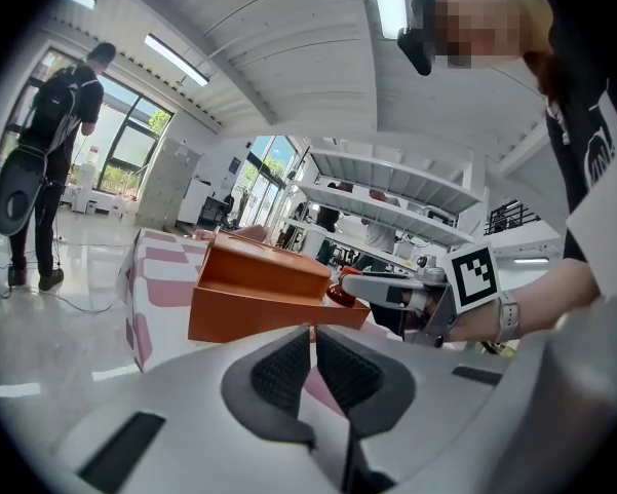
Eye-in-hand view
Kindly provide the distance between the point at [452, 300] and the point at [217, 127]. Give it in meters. 4.98
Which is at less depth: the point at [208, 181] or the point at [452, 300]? point at [452, 300]
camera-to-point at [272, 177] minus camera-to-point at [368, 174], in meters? 4.37
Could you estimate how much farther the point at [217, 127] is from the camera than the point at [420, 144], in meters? 1.46
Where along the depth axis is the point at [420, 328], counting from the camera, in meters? 0.15
